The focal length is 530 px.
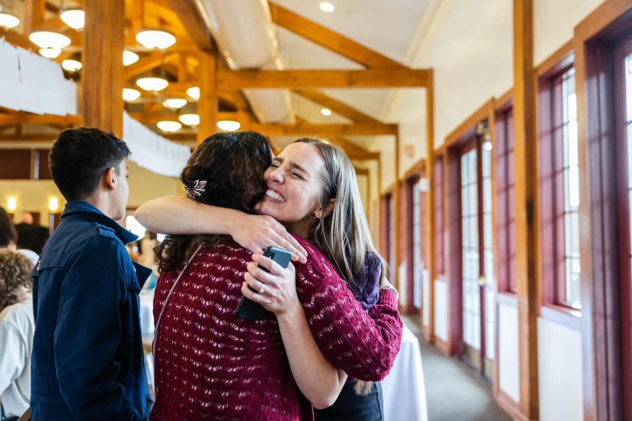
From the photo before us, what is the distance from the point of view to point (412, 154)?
7883 mm

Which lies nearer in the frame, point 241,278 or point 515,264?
point 241,278

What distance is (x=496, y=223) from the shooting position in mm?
4109

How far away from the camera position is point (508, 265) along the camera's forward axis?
13.6 ft

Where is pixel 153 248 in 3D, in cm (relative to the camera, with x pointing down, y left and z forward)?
(9, 39, 125)

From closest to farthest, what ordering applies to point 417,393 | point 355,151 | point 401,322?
point 401,322
point 417,393
point 355,151

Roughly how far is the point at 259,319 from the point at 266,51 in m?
5.22

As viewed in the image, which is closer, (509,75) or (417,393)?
(417,393)

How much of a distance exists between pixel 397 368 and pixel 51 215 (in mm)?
13015

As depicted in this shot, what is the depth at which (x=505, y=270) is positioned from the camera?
4.16 m

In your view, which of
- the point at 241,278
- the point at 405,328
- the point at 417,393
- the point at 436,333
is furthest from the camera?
the point at 436,333

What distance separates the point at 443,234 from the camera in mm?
6676

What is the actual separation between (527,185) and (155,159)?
14.0 feet

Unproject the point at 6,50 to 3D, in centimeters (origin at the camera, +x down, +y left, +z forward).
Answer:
(-84, 162, 274)

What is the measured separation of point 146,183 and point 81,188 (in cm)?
1431

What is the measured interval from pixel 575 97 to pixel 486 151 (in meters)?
2.18

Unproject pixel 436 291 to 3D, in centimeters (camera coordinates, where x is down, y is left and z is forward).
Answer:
(101, -151, 657)

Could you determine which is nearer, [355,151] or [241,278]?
[241,278]

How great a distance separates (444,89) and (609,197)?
11.7 ft

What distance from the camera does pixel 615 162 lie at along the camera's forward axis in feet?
8.23

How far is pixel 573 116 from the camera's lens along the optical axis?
3088 millimetres

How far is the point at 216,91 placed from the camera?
658 centimetres

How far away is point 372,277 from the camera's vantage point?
1265 mm
